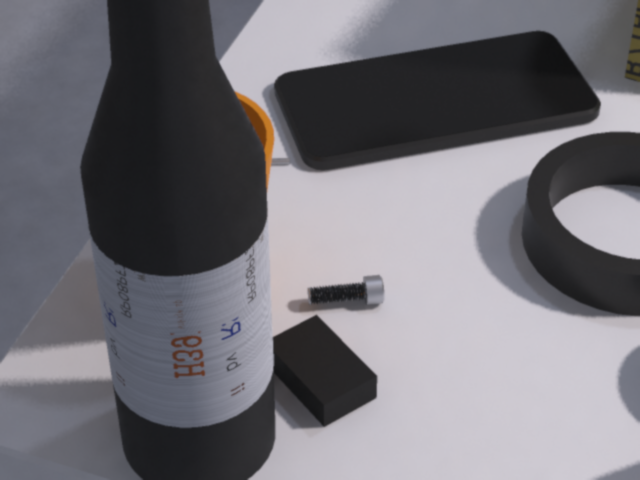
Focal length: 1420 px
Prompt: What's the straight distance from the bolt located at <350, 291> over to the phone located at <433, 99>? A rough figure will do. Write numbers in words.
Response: fourteen centimetres

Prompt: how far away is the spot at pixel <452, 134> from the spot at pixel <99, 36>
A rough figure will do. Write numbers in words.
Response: one hundred sixty-one centimetres

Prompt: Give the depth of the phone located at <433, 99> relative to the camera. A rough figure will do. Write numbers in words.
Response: seventy centimetres

